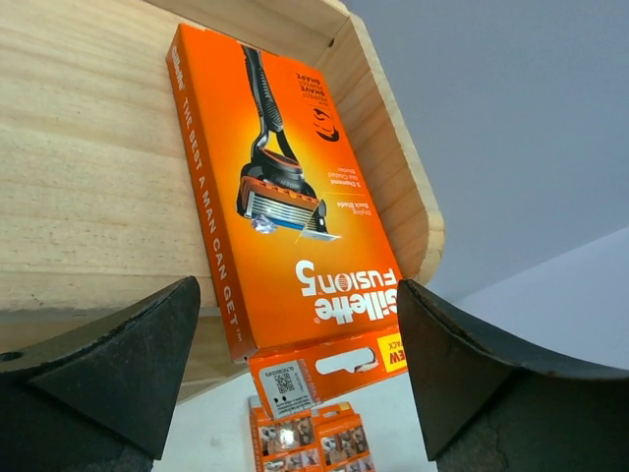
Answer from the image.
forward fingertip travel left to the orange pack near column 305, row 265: 22 mm
